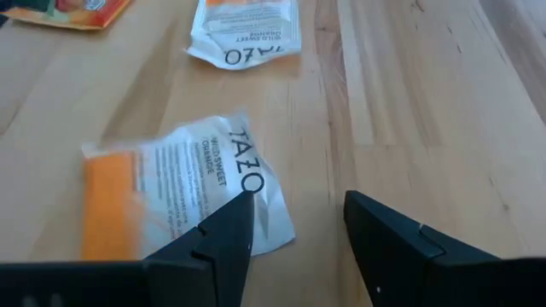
In a straight line, how far is the white-and-orange square tea packet near 184,192 from the fingertips? Report lengths in centimetres. Digits only.
4.9
